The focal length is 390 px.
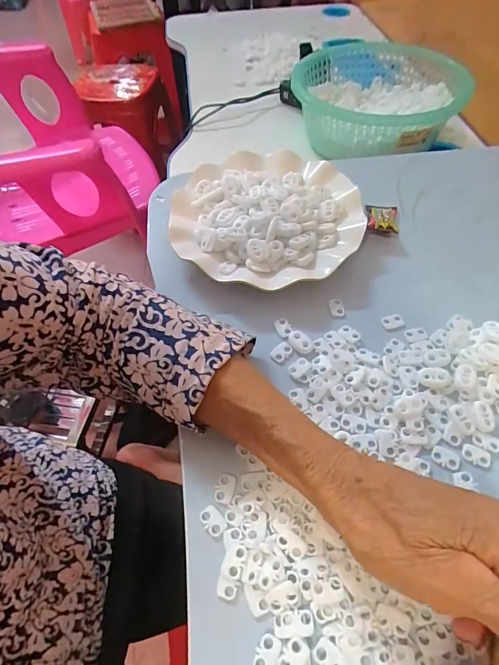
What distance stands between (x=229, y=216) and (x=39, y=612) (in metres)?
0.360

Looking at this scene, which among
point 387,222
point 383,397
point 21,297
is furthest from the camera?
point 387,222

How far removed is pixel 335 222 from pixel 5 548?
0.367 metres

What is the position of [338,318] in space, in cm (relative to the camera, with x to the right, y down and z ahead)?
(7.7, -1.2, 33.7)

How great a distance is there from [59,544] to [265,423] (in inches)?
8.82

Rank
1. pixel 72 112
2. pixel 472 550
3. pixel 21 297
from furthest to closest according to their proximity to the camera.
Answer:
pixel 72 112
pixel 21 297
pixel 472 550

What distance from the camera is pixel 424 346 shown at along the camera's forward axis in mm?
315

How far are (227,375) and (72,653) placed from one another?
25.1 cm

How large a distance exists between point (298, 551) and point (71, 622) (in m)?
0.205

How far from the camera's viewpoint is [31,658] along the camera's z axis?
279 millimetres

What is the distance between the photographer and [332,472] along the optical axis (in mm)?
202

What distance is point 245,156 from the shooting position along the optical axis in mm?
434

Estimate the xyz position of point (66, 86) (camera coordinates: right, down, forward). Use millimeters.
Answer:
(-506, -678, 1072)

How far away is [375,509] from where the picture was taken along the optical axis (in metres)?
0.182

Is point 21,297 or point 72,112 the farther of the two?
point 72,112

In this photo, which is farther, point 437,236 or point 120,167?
point 120,167

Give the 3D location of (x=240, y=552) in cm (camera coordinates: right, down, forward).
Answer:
(-0.5, 13.4, 23.6)

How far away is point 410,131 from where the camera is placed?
500mm

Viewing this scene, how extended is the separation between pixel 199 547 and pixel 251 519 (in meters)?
0.036

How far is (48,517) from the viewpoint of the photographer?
31.6cm

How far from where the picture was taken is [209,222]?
376 millimetres

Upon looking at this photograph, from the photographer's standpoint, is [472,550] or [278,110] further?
[278,110]

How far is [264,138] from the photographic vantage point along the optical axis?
0.710 metres
